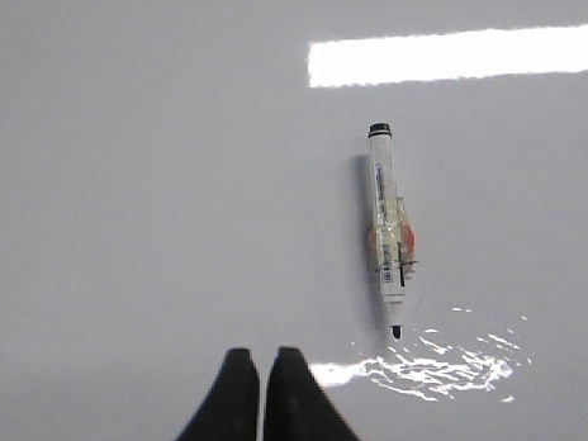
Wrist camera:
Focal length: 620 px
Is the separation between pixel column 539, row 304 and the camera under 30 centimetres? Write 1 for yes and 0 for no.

0

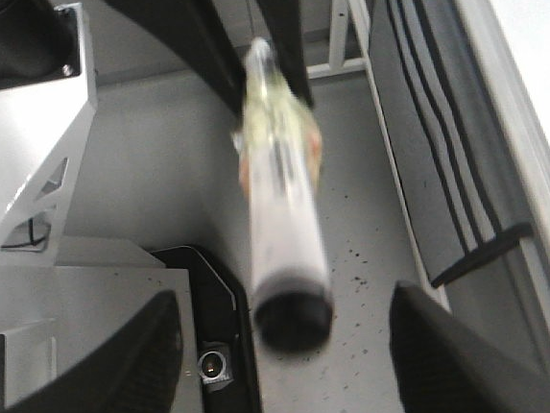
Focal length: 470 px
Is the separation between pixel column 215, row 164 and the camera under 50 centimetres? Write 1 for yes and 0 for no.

0

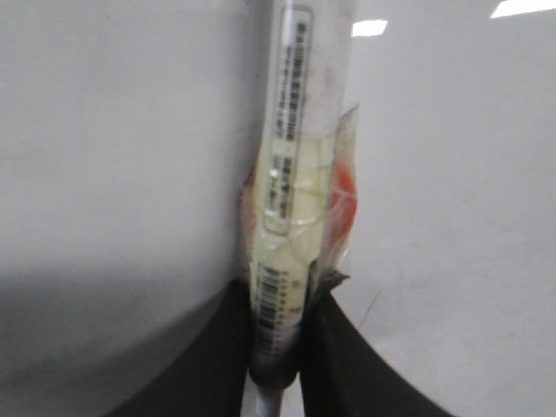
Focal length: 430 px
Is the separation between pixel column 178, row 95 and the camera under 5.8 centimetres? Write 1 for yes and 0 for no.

0

